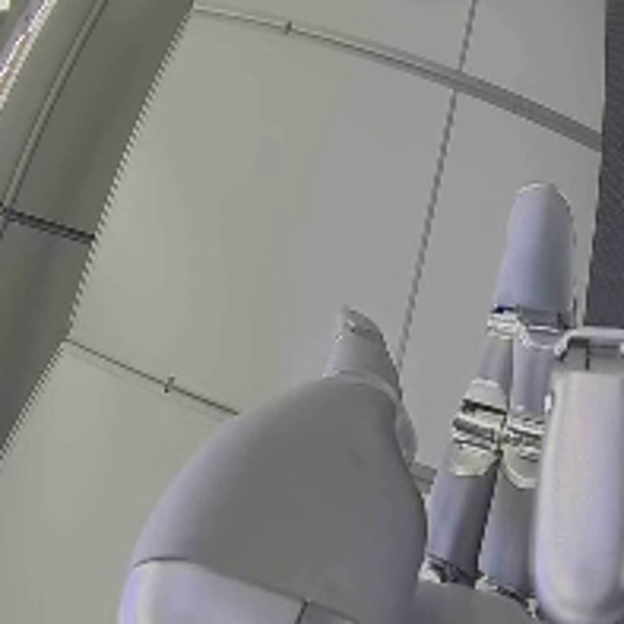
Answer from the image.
Q1. As seen in the photo, which lies farther from the camera: the spot at 331,254 or the spot at 299,20? Reply in plain English.
A1. Of the two, the spot at 331,254 and the spot at 299,20, the farther is the spot at 299,20.

Q2. What depth does the camera see the spot at 273,156 at? [millimeters] Reply in plain English.
A2. Along the camera's viewing axis, the spot at 273,156 is 816 mm out.

Q3. How far is the spot at 483,74 from the spot at 245,207? [millimeters] Reply in plain English.
A3. The distance of the spot at 483,74 from the spot at 245,207 is about 544 mm.

